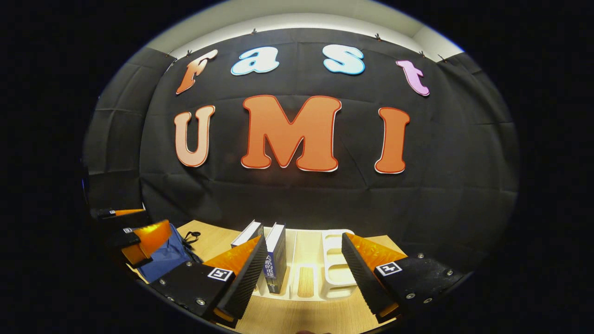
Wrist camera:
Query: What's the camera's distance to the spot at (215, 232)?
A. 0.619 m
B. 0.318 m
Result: A
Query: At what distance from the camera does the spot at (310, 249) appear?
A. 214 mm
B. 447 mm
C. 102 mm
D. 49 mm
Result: B
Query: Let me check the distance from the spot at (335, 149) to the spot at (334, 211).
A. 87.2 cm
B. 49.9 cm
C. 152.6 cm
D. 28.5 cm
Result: D
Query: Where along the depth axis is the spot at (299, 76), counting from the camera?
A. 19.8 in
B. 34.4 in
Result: A
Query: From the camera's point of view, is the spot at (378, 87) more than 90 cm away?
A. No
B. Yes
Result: A
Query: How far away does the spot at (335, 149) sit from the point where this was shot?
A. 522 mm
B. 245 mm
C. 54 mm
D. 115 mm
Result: A
